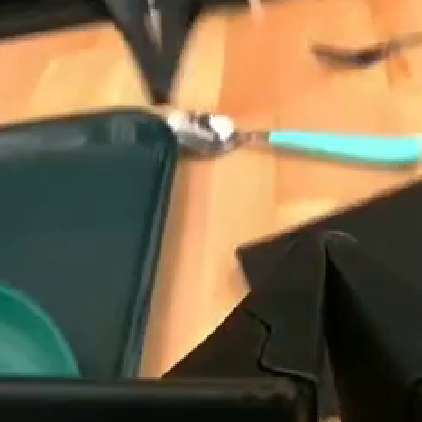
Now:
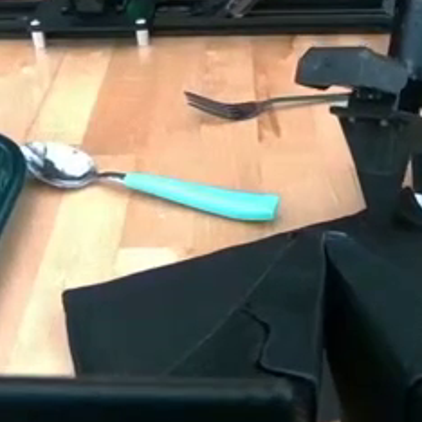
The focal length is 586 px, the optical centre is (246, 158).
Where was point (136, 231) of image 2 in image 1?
[289, 186]
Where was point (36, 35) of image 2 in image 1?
[154, 11]
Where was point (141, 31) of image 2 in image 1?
out of view
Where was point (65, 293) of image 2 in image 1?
[237, 248]
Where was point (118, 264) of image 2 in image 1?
[278, 218]
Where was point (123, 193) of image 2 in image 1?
[269, 151]
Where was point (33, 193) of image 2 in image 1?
[187, 161]
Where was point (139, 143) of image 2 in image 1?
[274, 101]
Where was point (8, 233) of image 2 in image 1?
[171, 200]
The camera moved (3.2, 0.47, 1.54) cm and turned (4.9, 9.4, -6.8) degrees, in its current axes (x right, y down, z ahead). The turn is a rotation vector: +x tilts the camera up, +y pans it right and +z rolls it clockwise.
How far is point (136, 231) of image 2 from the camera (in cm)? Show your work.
In image 1: (289, 186)
Lens distortion: small
Without the rotation = (289, 186) rotated by (-4.9, -9.4, 6.8) degrees = (186, 236)
Disparity in x = 186 - 136 = 50 px
Pixels from centre = 186 - 246 = -60 px
Depth = (focal length * move right - pixels from centre * move ahead) / disparity = (586 * 3.2 - (-60) * 1.54) / 50 = (1875.2 - (-92.4)) / 50 = 1967.6 / 50 = 39.4 cm
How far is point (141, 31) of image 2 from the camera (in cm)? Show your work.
In image 1: out of view, so can't triangulate
Depth: about 59.7 cm
